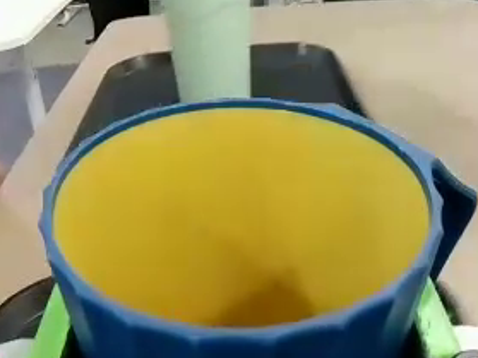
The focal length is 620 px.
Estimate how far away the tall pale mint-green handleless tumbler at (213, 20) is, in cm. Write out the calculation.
Actual size ≈ 7.3 cm
Opposite edges: (169, 25), (249, 16)
Size in the image = √((249 − 169)² + (25 − 16)²) = 81 px
Distance from the camera = focal length × actual size / size in the image = 620 × 7.3 / 81 = 55.9 cm
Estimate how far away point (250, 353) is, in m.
0.081
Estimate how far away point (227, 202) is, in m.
0.147
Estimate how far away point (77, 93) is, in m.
0.671
